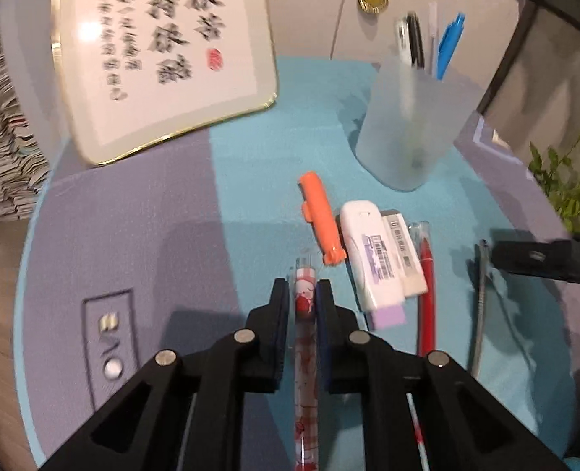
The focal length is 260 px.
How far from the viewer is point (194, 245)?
14.7 cm

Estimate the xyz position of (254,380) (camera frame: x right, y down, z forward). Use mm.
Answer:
(-11, 44, 68)

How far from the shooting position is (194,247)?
147mm

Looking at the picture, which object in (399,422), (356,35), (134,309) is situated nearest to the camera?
(399,422)

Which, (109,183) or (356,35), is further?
(356,35)

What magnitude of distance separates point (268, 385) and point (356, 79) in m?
0.353

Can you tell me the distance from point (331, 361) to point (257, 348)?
24 millimetres

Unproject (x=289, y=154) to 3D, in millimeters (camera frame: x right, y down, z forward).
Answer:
(-1, -64, 195)

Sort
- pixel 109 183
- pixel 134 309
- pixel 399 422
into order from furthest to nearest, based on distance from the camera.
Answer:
1. pixel 109 183
2. pixel 134 309
3. pixel 399 422

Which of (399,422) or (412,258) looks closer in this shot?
(399,422)

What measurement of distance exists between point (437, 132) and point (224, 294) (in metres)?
0.164

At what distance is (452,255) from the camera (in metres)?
0.160

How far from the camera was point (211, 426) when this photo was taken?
0.148 ft

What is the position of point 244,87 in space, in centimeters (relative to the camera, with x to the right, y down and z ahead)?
(-4.3, -13.2, 20.0)

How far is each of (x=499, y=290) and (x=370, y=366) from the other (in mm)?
158

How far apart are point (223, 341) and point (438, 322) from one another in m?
0.126

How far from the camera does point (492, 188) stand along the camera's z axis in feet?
0.681

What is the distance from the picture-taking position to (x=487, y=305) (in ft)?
0.455

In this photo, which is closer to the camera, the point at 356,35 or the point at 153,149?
the point at 153,149

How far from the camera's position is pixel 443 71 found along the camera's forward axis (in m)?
0.141

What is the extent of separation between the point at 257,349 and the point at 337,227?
0.093 m

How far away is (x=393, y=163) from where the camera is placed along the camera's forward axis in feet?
0.560

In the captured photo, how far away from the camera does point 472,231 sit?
0.569 feet
